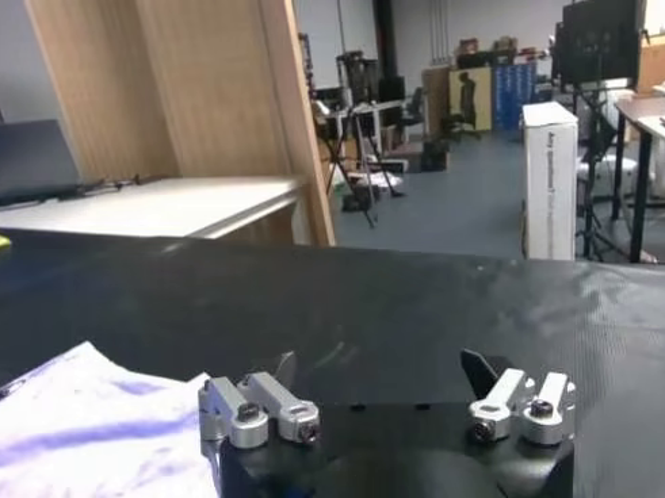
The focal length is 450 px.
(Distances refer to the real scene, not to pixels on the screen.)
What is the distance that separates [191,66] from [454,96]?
5.263 metres

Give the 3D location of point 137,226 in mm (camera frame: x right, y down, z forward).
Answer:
(-450, -51, 1058)

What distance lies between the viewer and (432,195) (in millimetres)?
4030

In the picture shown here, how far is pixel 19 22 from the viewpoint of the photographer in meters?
3.108

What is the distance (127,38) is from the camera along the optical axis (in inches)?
80.65

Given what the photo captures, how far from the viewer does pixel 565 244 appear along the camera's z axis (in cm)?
110.0

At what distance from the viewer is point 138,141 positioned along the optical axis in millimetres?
2202

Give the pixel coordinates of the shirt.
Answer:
(73,425)

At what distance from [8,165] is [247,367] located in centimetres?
155.9

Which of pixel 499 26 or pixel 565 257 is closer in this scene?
pixel 565 257

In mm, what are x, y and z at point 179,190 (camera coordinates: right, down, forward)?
(-484, -187, 1449)

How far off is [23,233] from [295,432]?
122.0 cm

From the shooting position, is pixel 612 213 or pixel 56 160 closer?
pixel 56 160

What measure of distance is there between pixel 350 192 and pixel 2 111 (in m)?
2.692

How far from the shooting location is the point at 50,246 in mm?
958

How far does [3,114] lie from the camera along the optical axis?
309.2 centimetres

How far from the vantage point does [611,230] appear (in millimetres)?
2616

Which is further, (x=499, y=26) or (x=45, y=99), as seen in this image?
(x=499, y=26)
